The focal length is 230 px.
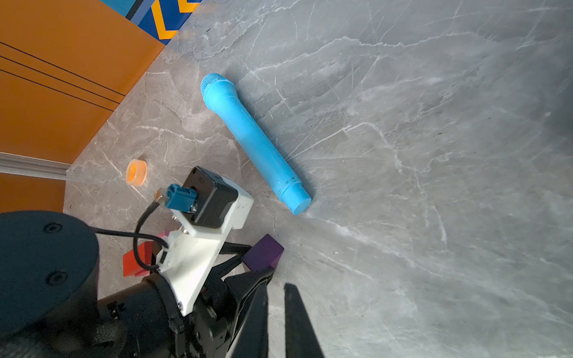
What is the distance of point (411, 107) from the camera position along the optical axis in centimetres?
21.3

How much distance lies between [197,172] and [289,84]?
0.188 m

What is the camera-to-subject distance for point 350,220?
22.8 centimetres

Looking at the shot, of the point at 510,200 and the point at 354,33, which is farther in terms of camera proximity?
the point at 354,33

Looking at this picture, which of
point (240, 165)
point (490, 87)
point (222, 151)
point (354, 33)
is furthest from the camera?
point (222, 151)

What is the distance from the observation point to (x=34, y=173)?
70.2cm

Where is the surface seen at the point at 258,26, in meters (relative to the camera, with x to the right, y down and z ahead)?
(-0.045, -0.224, 0.342)

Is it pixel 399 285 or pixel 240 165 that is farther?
pixel 240 165

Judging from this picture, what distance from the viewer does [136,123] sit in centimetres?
51.7

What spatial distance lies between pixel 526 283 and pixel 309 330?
179mm

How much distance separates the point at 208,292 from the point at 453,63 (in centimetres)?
27.5

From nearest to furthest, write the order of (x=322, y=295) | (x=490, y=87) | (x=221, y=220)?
(x=221, y=220) < (x=490, y=87) < (x=322, y=295)

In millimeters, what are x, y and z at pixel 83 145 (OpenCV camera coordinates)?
(-680, -105, 723)

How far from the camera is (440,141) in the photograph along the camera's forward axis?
0.198 m

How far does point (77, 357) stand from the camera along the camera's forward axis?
0.107m

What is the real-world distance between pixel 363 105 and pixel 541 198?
0.146 m

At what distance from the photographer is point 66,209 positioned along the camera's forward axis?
684mm

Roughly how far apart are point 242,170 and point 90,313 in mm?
220

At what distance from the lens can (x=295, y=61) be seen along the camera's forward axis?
11.51 inches

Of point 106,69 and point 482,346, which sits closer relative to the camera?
point 482,346

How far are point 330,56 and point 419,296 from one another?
0.243m

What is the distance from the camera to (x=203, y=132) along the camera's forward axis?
0.373 m

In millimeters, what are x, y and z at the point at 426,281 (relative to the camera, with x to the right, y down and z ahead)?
(111, 76, 191)
